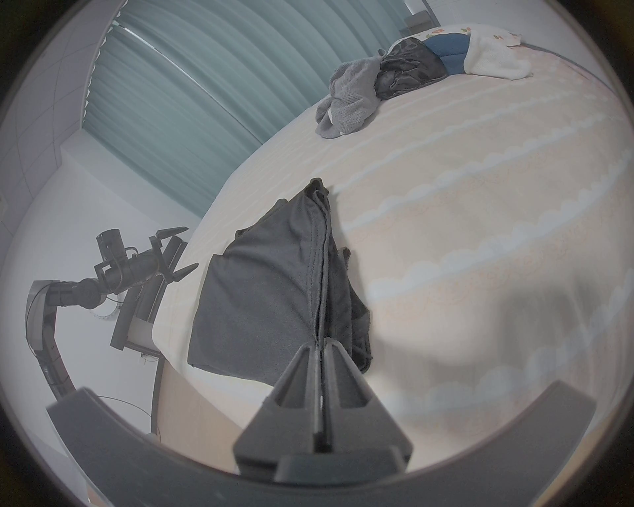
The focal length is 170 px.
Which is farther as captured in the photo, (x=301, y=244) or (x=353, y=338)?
(x=301, y=244)

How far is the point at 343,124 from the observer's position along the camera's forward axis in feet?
0.908

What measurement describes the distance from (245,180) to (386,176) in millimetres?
681

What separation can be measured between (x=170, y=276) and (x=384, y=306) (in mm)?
395

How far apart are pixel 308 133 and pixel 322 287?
536mm

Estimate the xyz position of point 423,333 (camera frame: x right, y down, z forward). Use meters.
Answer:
(0.064, 0.047, 0.087)

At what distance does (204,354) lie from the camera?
7.66 inches

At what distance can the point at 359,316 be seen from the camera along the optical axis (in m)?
0.112

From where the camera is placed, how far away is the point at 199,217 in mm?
2298

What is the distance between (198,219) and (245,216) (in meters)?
2.536

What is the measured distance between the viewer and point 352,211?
178mm

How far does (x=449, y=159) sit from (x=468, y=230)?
87mm

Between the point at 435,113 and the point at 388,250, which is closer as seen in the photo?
the point at 388,250

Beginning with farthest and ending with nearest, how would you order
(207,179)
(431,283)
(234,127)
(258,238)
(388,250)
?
(207,179) > (234,127) > (258,238) > (388,250) > (431,283)

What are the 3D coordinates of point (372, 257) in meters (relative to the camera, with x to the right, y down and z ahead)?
(0.045, 0.003, 0.137)

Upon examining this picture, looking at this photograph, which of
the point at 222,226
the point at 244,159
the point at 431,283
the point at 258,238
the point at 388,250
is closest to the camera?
the point at 431,283

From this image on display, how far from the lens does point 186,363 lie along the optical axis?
0.249 metres

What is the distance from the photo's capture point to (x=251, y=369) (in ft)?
0.462

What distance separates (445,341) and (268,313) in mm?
148

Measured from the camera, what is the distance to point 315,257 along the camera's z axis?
0.148m

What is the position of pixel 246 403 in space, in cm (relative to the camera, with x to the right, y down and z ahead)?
(-7.2, 15.4, 13.3)

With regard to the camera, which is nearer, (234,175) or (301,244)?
(301,244)

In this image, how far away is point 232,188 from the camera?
803 millimetres
